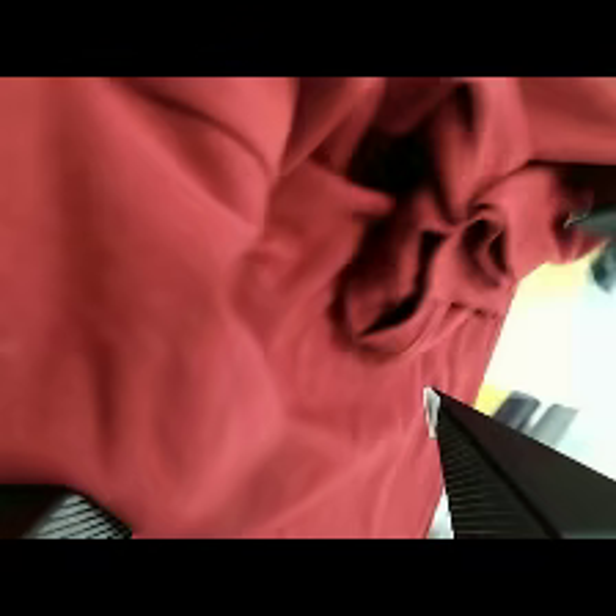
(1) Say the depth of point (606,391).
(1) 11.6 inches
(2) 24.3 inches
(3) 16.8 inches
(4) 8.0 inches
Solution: (2)
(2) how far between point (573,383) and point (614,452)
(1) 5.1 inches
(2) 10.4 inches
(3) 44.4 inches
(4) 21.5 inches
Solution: (1)
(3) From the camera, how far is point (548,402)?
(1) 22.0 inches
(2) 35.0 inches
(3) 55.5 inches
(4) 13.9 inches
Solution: (1)
